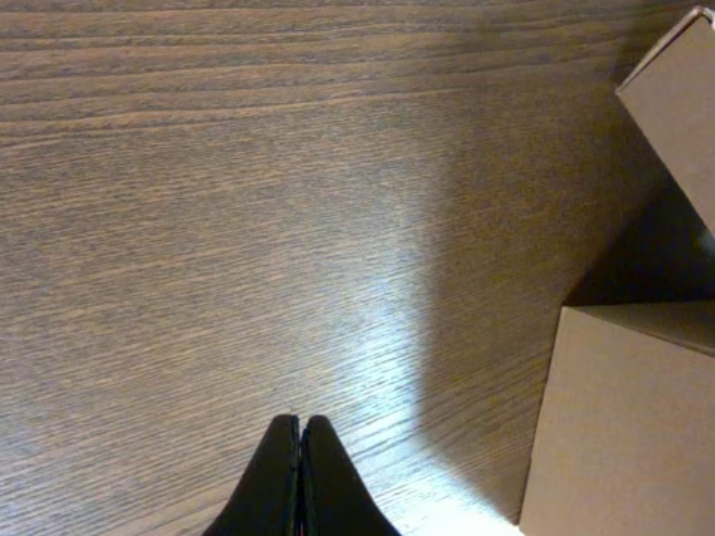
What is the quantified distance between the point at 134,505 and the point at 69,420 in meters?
0.044

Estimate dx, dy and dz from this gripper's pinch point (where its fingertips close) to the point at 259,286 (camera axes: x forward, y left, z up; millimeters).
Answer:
(87, 27, 27)

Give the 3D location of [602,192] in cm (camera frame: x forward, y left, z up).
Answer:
(25.3, -12.1, 3.8)

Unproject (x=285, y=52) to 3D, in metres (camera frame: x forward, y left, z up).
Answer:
(0.168, 0.026, 0.076)

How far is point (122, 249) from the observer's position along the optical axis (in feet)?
0.515

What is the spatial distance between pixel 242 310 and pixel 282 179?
51mm

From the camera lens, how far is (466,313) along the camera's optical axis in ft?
0.757

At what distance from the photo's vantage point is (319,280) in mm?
193

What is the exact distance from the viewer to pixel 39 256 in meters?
0.146

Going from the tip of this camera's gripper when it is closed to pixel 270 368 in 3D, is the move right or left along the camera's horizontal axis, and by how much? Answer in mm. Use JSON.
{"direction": "left", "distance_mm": 25}

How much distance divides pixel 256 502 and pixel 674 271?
304 millimetres

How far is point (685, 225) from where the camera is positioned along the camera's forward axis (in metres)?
0.289

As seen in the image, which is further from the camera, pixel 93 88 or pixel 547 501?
pixel 547 501

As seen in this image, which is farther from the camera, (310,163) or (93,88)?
(310,163)

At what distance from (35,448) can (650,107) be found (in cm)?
28.1

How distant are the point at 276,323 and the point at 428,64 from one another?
11.9 cm

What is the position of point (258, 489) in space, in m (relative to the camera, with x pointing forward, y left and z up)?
(0.064, 0.013, -0.030)

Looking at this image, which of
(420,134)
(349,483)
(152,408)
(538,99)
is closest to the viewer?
(349,483)

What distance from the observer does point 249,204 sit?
0.174 m

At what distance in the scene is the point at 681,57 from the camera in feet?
0.691

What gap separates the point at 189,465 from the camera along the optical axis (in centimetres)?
18.4

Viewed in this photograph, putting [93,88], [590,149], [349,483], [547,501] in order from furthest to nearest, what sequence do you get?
1. [547,501]
2. [590,149]
3. [93,88]
4. [349,483]

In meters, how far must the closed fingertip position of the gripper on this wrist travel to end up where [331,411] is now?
0.117

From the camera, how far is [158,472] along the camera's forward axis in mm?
179

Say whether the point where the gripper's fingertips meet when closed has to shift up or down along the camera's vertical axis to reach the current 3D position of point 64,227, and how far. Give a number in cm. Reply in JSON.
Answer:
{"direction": "up", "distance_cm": 4.7}

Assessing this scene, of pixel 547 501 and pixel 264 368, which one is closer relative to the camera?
pixel 264 368

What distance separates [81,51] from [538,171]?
19.2 cm
